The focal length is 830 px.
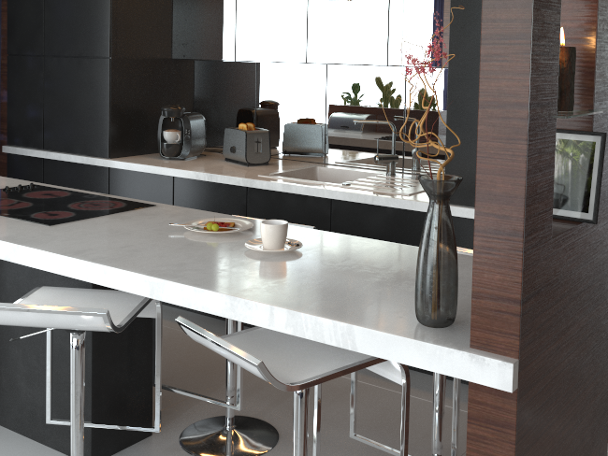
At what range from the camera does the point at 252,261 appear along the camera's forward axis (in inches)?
97.5

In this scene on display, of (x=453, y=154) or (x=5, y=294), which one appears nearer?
(x=453, y=154)

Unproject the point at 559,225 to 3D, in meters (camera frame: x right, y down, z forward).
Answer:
(0.61, -0.01, 1.97)

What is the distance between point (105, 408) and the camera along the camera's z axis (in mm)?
2900

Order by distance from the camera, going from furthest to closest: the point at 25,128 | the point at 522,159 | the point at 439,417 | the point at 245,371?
the point at 25,128 > the point at 245,371 > the point at 439,417 > the point at 522,159

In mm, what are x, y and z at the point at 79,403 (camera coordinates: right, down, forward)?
(-645, 497, 2508)

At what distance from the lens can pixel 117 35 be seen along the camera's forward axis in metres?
4.53

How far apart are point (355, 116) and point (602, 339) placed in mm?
2401

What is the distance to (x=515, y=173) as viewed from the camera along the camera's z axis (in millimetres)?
1670

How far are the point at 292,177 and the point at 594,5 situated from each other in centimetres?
249

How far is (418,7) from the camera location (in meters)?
3.89

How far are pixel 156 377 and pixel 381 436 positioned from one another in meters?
0.91

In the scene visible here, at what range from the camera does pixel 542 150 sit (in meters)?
1.72

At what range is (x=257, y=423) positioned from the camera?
3.18 m

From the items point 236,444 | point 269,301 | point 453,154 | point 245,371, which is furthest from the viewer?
point 245,371

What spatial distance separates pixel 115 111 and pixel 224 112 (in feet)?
2.22

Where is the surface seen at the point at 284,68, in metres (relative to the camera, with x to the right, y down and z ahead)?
(-0.11, -0.91, 4.66)

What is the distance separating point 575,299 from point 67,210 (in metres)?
1.92

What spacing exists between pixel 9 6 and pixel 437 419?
375cm

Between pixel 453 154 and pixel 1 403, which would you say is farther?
pixel 1 403

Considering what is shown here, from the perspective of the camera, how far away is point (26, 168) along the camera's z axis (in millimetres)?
5067

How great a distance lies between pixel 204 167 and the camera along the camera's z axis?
14.3ft

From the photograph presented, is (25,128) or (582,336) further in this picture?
(25,128)
